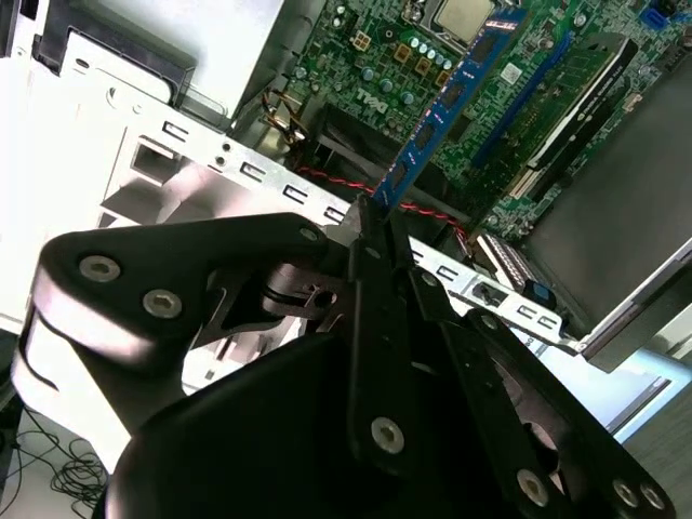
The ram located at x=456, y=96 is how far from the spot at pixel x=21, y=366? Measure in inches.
5.6
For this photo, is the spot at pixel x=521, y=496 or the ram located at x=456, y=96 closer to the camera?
spot at pixel x=521, y=496
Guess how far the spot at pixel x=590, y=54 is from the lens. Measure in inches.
10.6
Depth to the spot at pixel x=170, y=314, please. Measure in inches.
2.8
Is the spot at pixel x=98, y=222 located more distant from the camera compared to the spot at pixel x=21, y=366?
yes
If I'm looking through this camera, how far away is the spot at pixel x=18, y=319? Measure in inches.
17.8
